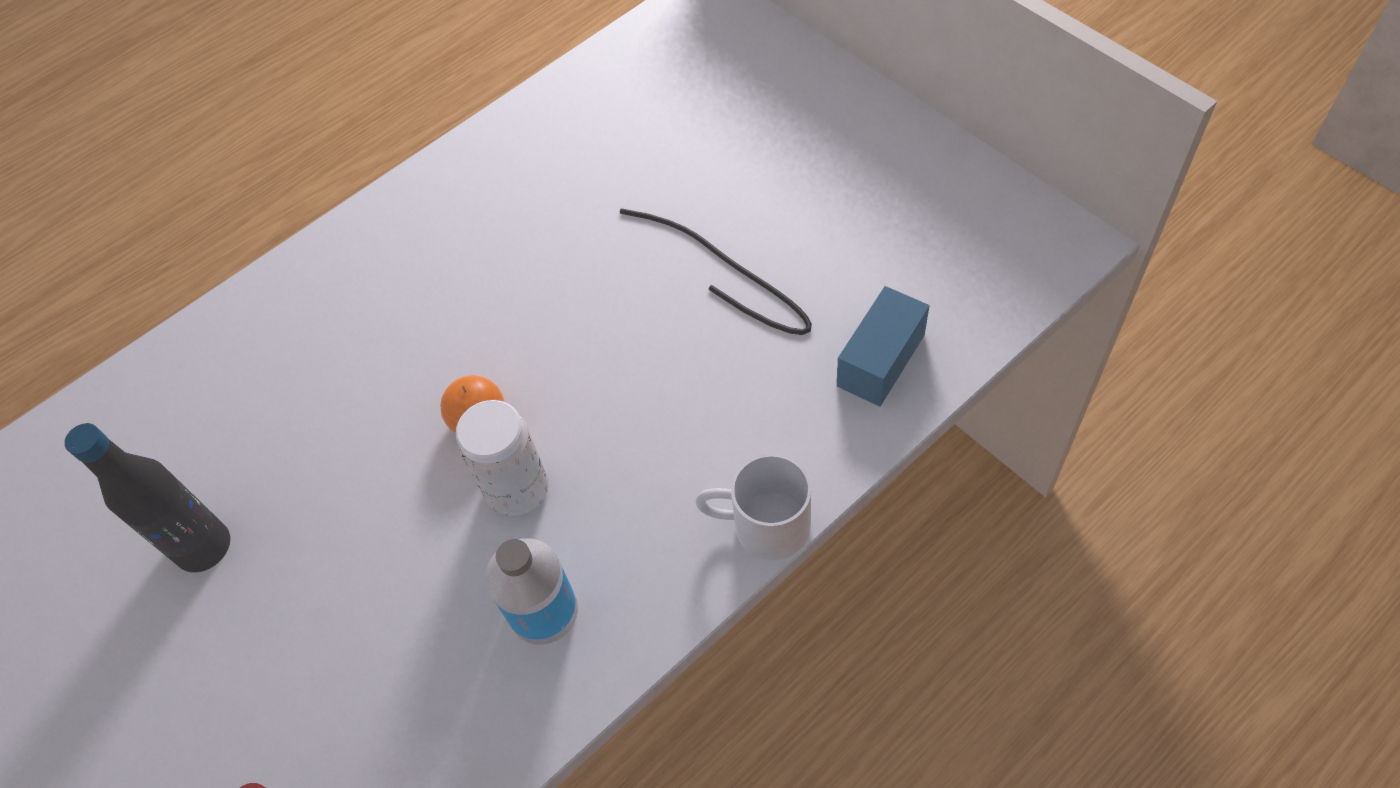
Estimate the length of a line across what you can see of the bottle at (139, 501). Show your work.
Actual size ≈ 5.8 cm
Opposite edges: (124, 520), (166, 470)
Apparent size = √((166 − 124)² + (520 − 470)²) = 65 px
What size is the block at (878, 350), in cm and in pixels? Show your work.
Actual size ≈ 12.0 cm
Opposite edges: (852, 393), (911, 297)
Apparent size = √((911 − 852)² + (393 − 297)²) = 113 px
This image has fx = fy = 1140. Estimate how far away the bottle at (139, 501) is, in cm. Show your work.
Distance = focal length × actual size ÷ apparent size = 1140 × 5.8 ÷ 65 = 101.7 cm
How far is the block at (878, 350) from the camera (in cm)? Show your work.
Distance = focal length × actual size ÷ apparent size = 1140 × 12.0 ÷ 113 = 121.1 cm
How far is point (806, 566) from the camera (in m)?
1.796
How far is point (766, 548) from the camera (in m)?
1.103
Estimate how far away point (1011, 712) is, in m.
1.655
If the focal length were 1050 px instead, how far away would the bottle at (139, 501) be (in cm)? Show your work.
Distance = focal length × actual size ÷ apparent size = 1050 × 5.8 ÷ 65 = 93.7 cm
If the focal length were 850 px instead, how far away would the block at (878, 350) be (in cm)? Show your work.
Distance = focal length × actual size ÷ apparent size = 850 × 12.0 ÷ 113 = 90.3 cm
